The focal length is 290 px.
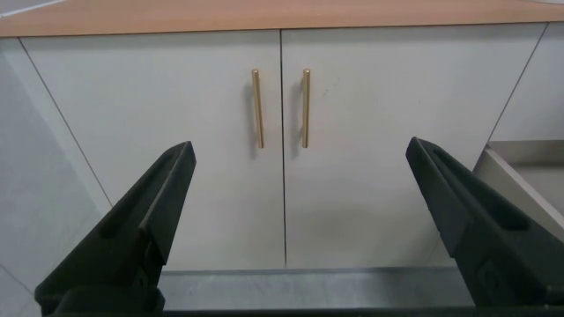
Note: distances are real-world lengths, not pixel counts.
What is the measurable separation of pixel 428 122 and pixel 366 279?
1.823ft

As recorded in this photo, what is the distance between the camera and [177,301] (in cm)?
81.8

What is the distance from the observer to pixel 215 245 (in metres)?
0.68

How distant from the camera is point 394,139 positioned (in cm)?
50.2

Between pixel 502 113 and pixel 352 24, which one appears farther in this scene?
pixel 502 113

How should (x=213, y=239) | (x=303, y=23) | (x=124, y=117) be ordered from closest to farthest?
(x=303, y=23)
(x=124, y=117)
(x=213, y=239)

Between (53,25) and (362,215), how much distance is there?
2.004 ft

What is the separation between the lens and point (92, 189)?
22.66 inches

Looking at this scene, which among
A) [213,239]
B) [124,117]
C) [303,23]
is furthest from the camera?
[213,239]

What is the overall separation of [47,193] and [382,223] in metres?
0.65

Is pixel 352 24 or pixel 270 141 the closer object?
pixel 352 24

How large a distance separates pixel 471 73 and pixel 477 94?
0.04 metres

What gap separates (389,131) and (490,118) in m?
0.17

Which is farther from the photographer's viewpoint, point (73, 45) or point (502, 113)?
point (502, 113)

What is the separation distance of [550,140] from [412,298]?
531 mm

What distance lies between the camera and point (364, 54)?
408mm

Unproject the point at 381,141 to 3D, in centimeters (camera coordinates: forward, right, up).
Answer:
(50.3, 17.3, 3.4)

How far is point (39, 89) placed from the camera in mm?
434

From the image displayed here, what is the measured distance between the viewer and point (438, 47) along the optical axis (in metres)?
0.40

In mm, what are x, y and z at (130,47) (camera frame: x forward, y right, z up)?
(399, -209, 157)

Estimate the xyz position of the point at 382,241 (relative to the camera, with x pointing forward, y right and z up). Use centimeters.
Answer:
(68.3, 24.0, -19.2)

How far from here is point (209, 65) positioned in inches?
16.31

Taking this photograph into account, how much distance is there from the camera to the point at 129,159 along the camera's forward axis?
0.52 m
